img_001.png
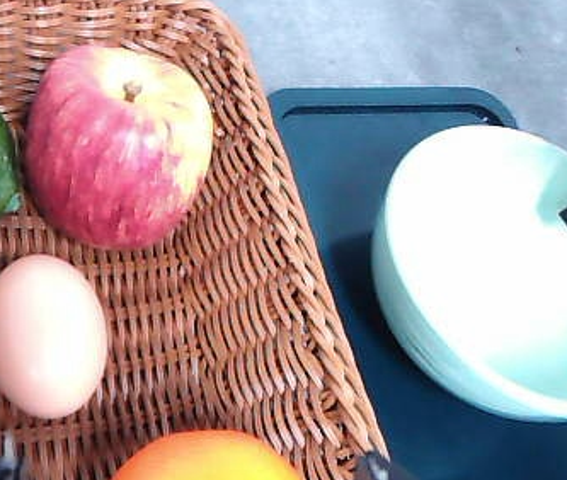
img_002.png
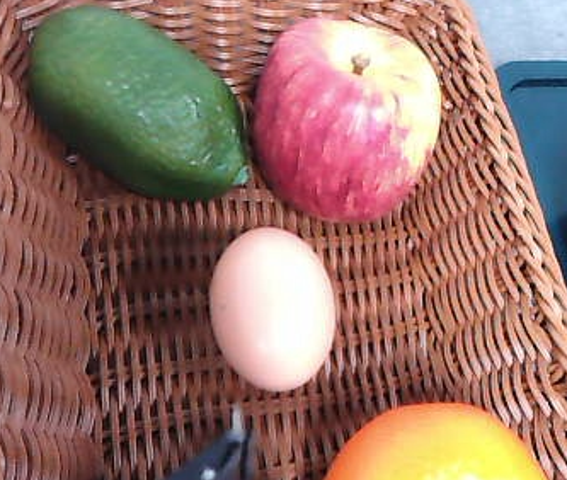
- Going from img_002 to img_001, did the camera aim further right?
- yes
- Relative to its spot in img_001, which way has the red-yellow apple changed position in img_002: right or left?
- right
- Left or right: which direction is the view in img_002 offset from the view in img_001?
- left
